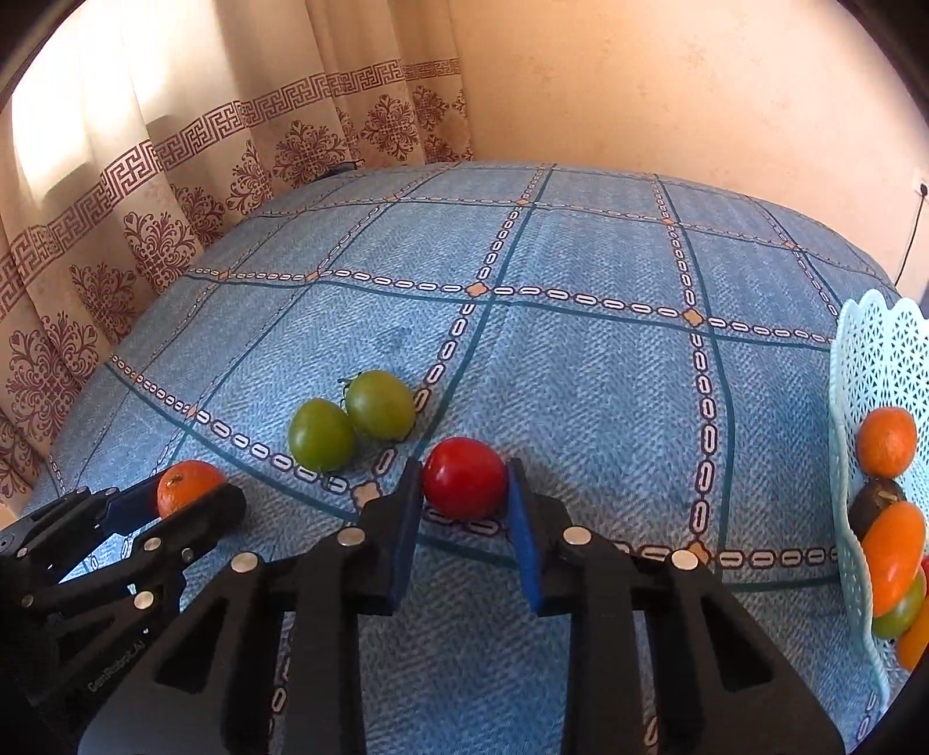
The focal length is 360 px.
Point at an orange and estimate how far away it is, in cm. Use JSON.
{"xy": [188, 481], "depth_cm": 11.0}
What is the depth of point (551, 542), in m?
0.08
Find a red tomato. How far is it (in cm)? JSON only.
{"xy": [463, 475], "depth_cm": 11.0}
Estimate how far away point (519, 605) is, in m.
0.10
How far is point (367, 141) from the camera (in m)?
0.58
